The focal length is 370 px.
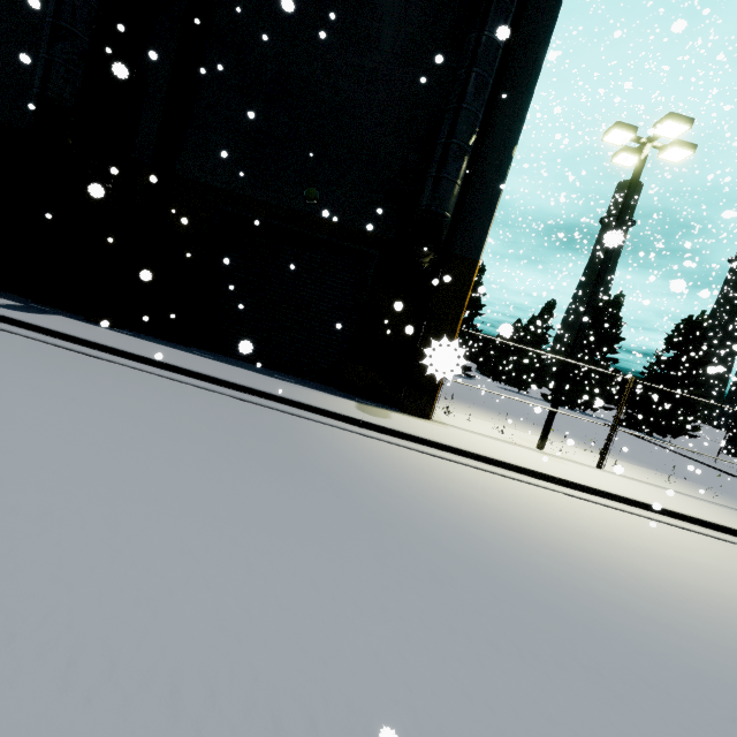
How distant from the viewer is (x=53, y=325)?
921cm

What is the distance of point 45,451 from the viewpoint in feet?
14.1

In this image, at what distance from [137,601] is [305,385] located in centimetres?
849

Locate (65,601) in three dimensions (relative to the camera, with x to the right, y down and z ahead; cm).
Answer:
(-214, 164, 260)

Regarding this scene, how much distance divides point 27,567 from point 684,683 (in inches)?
233

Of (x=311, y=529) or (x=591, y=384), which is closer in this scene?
(x=311, y=529)

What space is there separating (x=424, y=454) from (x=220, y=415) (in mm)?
4564

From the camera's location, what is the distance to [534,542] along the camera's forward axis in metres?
5.67

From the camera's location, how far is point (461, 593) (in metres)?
3.93

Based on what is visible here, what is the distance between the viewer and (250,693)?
2.34m

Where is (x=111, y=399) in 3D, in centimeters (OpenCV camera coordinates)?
(-449, 53, 643)

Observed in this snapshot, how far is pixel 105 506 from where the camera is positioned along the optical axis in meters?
3.67

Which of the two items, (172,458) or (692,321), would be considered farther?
(692,321)

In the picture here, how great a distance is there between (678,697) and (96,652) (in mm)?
4849

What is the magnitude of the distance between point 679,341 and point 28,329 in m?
47.4

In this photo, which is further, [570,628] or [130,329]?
[130,329]

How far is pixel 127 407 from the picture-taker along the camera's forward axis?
6.29 metres

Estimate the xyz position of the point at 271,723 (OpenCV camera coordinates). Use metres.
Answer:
(-0.59, 2.14, 2.22)

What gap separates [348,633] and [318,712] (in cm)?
68

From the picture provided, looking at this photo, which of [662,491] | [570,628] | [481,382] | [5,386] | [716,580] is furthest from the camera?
[481,382]

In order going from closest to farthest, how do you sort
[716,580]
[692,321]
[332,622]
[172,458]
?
1. [332,622]
2. [172,458]
3. [716,580]
4. [692,321]

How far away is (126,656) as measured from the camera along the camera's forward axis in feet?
7.70

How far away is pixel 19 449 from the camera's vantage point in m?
4.19
